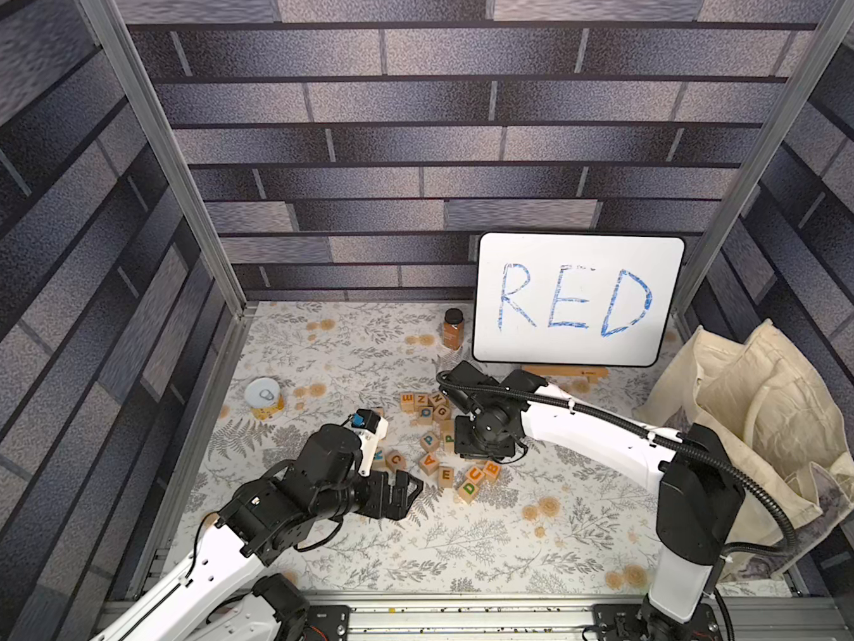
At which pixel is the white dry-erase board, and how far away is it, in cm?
(540, 298), 98.0 cm
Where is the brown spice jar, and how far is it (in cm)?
(453, 326), 108.1 cm
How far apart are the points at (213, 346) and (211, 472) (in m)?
0.36
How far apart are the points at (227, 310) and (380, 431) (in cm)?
77.1
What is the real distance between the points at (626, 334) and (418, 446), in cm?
51.5
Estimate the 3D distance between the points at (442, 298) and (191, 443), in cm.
71.0
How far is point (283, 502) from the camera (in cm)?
52.3
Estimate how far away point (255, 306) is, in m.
1.23
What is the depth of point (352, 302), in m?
1.27
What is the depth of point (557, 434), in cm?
56.3
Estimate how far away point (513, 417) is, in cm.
59.0
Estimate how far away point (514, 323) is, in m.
1.00
